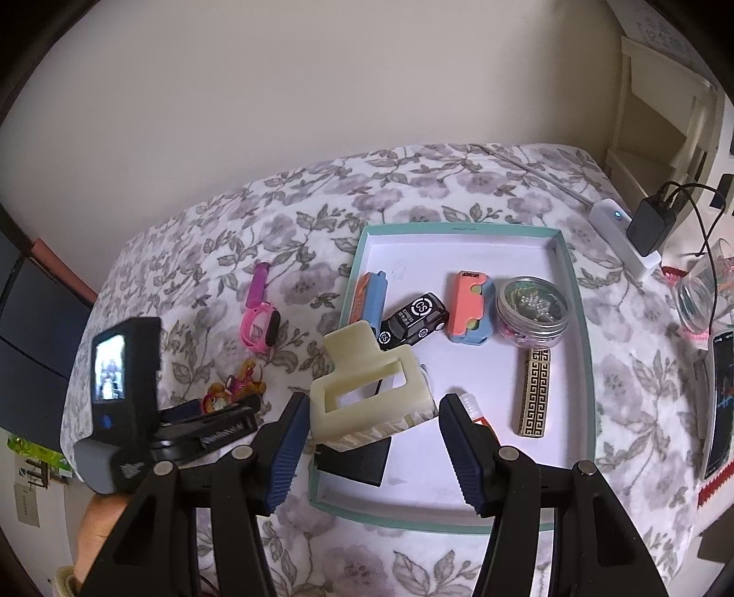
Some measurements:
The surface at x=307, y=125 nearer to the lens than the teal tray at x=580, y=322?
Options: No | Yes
No
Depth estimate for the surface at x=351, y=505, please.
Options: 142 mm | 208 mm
208 mm
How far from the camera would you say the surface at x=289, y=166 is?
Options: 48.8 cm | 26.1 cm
48.8 cm
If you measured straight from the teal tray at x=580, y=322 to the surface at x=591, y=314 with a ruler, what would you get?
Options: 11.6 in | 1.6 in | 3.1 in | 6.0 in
1.6 in
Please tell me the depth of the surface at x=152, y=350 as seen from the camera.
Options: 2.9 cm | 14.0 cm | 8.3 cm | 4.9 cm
14.0 cm
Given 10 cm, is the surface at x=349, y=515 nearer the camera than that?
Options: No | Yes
No
